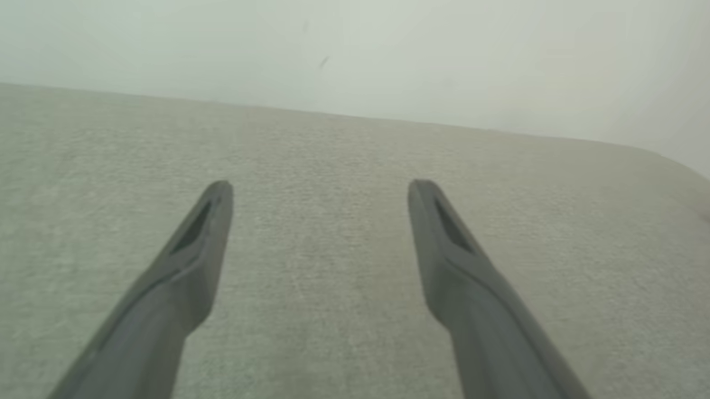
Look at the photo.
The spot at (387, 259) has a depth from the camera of 22 centimetres.
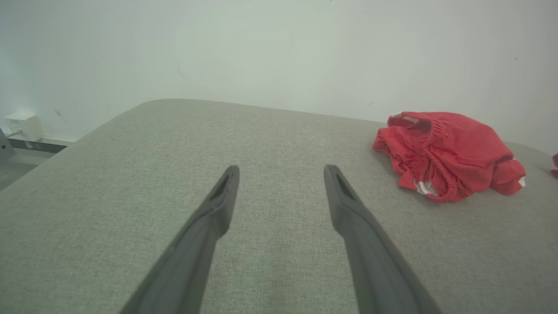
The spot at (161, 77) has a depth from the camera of 62 centimetres.
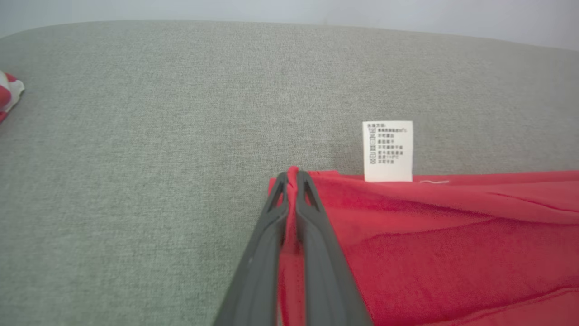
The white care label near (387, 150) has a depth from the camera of 12 centimetres.
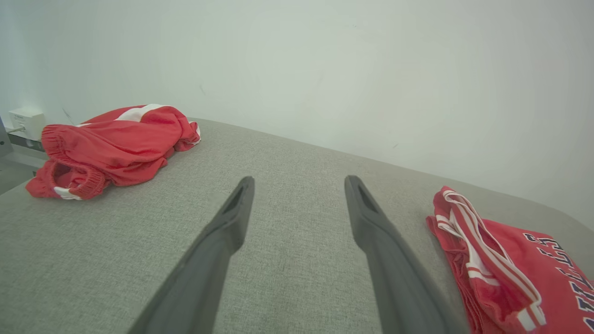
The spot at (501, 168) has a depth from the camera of 66 centimetres.
